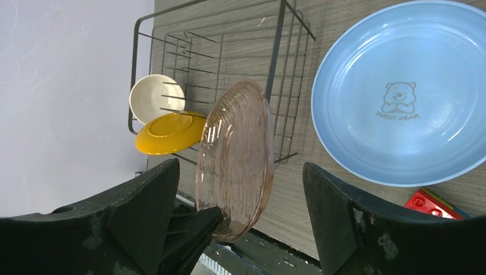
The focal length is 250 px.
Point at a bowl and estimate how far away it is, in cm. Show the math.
Pixel: (156, 97)
Opposite edges: (130, 106), (180, 87)
Span in the image = sqrt((180 - 130)**2 + (106 - 87)**2) = 53 px
True span ~ 11.4 cm
Depth = focal length * true span / span in the image = 250 * 11.4 / 53 = 53.8 cm
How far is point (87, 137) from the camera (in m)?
0.710
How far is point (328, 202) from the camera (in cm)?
10.3
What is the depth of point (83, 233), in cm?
6.1
